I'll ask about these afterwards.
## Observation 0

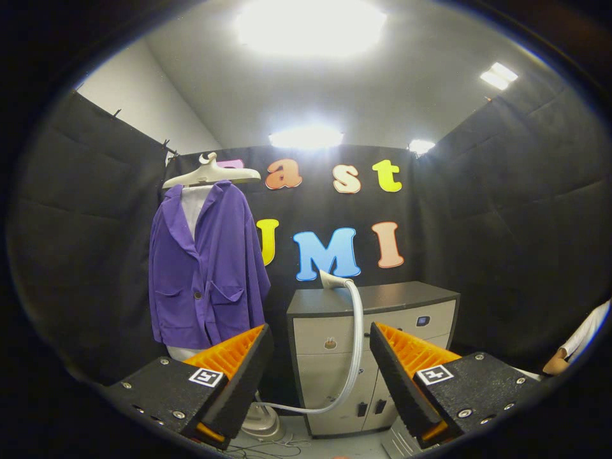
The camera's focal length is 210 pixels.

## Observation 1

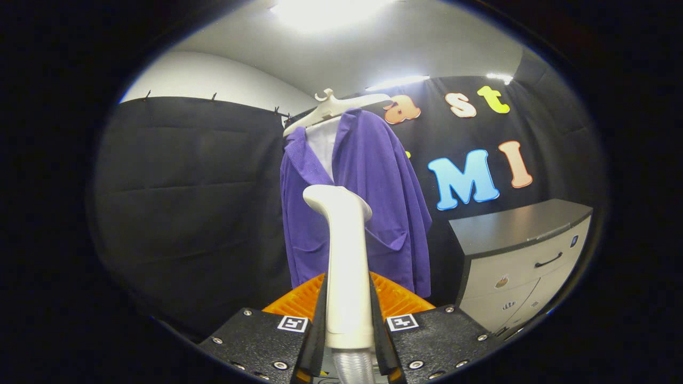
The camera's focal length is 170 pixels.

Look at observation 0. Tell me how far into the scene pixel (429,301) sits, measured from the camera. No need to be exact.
The distance between the camera and pixel (429,301) comes out to 18 in.
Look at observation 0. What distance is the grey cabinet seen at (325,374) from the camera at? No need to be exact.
The grey cabinet seen at (325,374) lies at roughly 18 in from the camera.
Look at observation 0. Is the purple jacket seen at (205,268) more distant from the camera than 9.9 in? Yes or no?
yes
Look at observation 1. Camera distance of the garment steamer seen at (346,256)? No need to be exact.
Measured from the camera, the garment steamer seen at (346,256) is 5 in away.
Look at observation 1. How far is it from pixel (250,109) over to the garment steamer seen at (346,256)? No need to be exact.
The distance from pixel (250,109) to the garment steamer seen at (346,256) is 56 in.
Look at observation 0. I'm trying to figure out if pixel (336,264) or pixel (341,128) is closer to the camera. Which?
When pixel (336,264) and pixel (341,128) are compared by distance to the camera, the closer is pixel (336,264).
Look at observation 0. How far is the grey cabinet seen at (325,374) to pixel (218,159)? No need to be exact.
The estimated distance from pixel (218,159) to the grey cabinet seen at (325,374) is 59 in.
